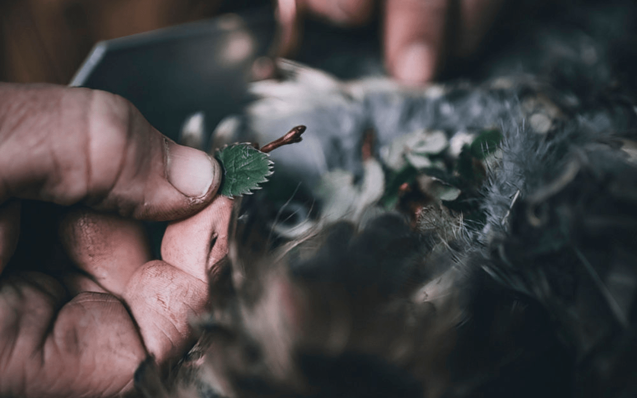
<question>To pick up the green leaf at x=243, y=169, how wide is it across in metres?</question>
<answer>From the image, the width of the green leaf at x=243, y=169 is estimated at 0.011 meters.</answer>
<question>what is distance of the green leaf at x=243, y=169 to the camera
I need it in metres.</question>
<answer>The green leaf at x=243, y=169 sits 0.107 meters from the camera.</answer>
